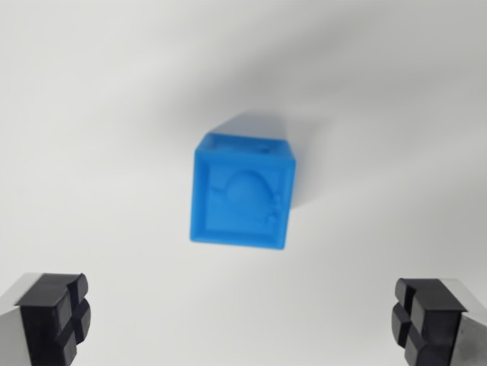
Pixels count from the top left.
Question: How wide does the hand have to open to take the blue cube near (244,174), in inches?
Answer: 2.1 inches

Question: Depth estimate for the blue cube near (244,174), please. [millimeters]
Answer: 205 millimeters

